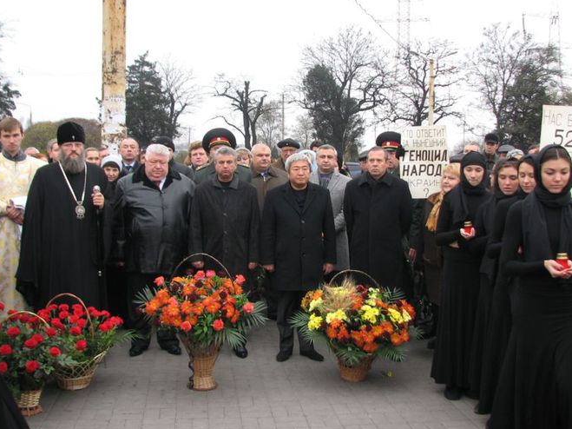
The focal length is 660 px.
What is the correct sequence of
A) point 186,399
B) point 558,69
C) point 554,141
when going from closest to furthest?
point 186,399 → point 554,141 → point 558,69

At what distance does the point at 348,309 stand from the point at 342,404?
0.88 m

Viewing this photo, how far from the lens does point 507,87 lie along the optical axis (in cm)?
3448

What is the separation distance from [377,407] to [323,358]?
1522 millimetres

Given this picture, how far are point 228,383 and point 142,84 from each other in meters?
40.2

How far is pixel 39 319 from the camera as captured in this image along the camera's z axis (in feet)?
18.2

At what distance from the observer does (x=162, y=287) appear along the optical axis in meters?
6.81

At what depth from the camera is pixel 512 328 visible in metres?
4.40

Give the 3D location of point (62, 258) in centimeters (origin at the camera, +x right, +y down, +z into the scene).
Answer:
(-218, 43, 647)

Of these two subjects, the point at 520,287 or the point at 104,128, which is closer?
the point at 520,287

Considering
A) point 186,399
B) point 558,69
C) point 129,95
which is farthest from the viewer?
point 129,95

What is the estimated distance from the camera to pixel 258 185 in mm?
8754

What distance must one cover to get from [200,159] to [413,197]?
139 inches

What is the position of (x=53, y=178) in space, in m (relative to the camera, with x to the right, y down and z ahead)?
(-2.30, -0.36, 6.56)

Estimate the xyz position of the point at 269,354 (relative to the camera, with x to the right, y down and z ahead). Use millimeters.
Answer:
(-183, 1562, 7338)

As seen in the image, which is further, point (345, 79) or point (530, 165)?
point (345, 79)

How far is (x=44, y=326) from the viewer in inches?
219

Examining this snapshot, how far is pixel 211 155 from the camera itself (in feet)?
29.7

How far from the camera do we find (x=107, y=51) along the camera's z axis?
951 centimetres

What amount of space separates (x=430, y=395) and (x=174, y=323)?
2.42m

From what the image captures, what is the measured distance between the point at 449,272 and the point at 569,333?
1858 millimetres

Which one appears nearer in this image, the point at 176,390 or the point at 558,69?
the point at 176,390

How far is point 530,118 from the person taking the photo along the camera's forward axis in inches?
1304
